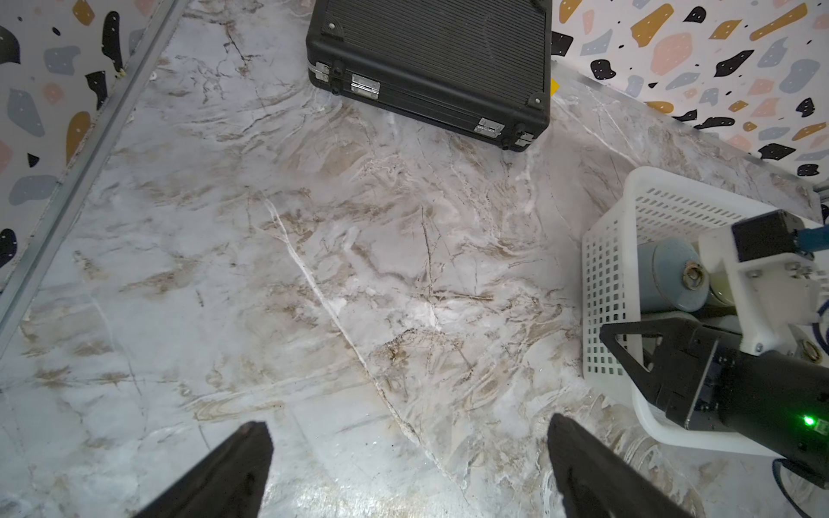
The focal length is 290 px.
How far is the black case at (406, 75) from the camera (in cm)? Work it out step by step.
Actual size ≈ 29.7 cm
Endpoints: (309, 75), (549, 75)
Size in pixels = 549 - 309 = 240 px
Distance = focal length · actual size / size in pixels = 290 · 29.7 / 240 = 35.9 cm
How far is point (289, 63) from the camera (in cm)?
35.5
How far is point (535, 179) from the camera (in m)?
0.41
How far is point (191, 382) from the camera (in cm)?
26.9
